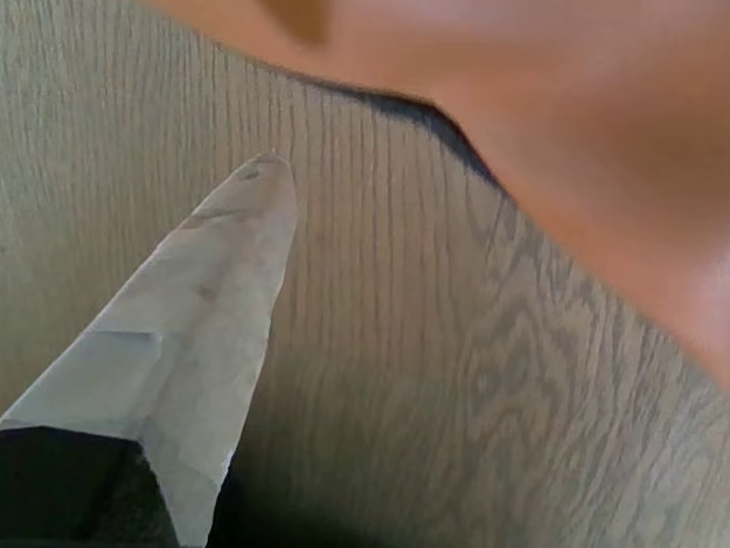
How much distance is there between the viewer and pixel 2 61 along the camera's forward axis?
13.26 inches

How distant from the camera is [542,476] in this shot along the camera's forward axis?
42.2 cm

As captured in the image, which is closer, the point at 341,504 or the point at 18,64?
the point at 18,64

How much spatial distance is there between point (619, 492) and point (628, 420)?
62 millimetres

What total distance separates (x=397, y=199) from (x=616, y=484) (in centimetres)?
21.5

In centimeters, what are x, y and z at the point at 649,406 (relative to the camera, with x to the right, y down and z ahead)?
(14.6, 6.8, 37.0)

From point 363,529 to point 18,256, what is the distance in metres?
0.253

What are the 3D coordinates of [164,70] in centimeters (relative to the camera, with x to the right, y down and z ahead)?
(-7.8, -8.2, 31.8)

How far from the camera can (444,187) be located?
1.043 ft

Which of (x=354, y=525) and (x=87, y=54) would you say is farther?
(x=354, y=525)

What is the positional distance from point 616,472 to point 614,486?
1.3 cm

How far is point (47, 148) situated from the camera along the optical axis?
360 millimetres

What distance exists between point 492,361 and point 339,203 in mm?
112

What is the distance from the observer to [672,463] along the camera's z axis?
392 mm

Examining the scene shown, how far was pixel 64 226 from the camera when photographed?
38.8cm

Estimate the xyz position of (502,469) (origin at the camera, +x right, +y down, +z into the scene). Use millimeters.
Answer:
(79, 110, 425)

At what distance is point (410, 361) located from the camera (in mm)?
388

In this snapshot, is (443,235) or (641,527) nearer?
(443,235)

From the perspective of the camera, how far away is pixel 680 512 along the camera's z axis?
16.39 inches

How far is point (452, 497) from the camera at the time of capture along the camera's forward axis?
45.2cm

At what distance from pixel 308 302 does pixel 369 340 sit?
0.036 m
